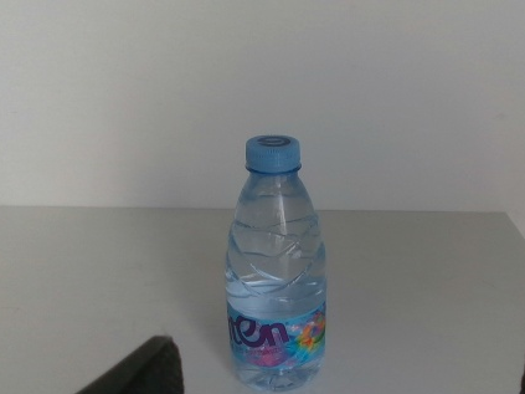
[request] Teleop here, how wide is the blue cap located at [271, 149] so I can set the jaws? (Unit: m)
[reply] 0.031 meters.
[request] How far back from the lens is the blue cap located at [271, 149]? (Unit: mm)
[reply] 320 millimeters.
